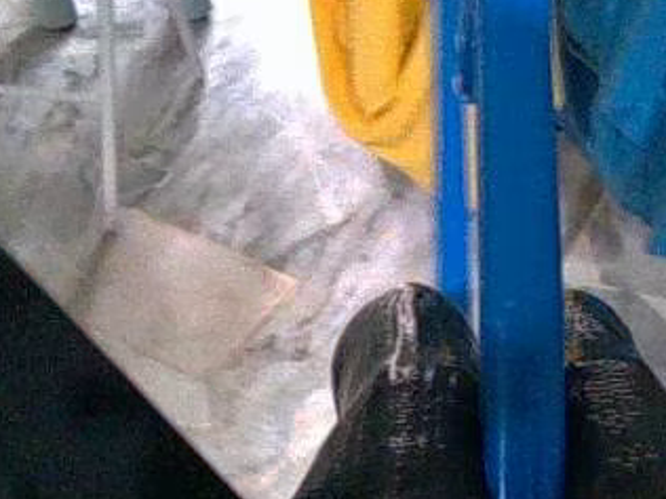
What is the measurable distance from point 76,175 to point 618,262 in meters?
0.759

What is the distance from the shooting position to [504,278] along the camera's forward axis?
7.1 centimetres

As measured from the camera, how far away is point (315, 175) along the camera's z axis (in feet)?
3.953

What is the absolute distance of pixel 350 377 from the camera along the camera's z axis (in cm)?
7.5

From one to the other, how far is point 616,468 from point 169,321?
1.018 meters

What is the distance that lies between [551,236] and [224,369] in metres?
0.945

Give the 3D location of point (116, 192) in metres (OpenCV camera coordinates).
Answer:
(-0.294, -0.076, 1.223)

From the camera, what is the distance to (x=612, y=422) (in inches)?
2.61

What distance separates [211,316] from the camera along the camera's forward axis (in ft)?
3.449

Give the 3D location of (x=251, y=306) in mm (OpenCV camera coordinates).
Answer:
(-97, 71, 1057)

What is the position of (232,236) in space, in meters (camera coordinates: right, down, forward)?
(-0.128, -0.015, 1.141)

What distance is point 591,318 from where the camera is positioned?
8.1 cm

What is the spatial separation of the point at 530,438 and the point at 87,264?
1.117 metres

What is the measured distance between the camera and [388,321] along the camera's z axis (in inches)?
3.06

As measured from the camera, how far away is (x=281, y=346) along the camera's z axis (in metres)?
1.017

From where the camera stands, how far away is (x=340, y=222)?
113.8 cm
